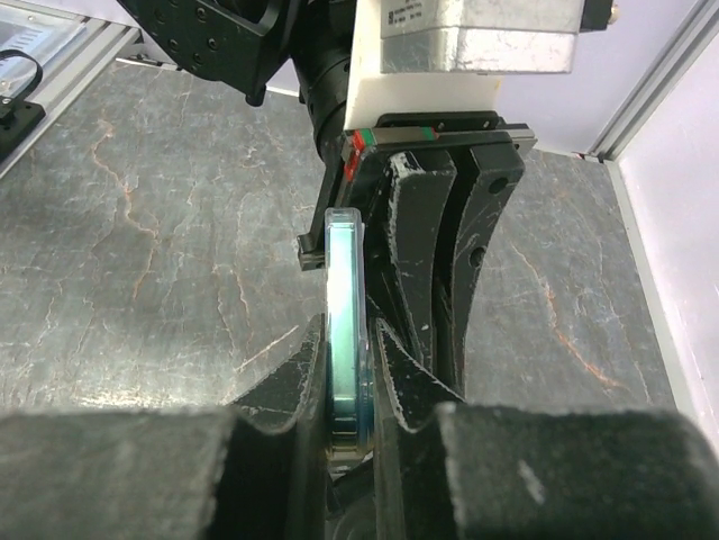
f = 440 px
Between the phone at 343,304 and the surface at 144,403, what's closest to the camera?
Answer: phone at 343,304
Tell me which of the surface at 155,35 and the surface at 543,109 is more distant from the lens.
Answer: surface at 543,109
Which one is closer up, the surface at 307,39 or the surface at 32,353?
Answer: surface at 307,39
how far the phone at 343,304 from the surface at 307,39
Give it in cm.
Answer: 15.9
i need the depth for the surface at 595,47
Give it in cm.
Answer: 56.8
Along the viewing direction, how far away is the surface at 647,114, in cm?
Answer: 60.0
